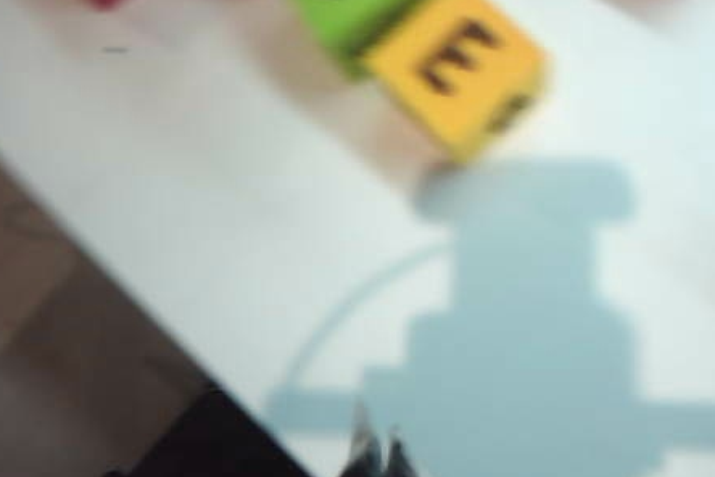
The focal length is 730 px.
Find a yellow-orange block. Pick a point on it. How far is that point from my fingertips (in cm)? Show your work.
Where the fingertips would meet: at (382, 458), depth ≈ 9.6 cm
Yellow-orange block: at (458, 63), depth ≈ 27.3 cm
Forward = object depth - fingertip depth = 27.3 - 9.6 = 17.7 cm
Right of the fingertips ≈ 1.2 cm
Down from the fingertips ≈ -7.8 cm
Straight-line distance = √(forward² + right² + down²) = √(17.7² + 1.2² + (-7.8)²) = 19.4 cm
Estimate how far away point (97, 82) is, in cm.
34.9
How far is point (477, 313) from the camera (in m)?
0.301
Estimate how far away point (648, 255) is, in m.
0.297
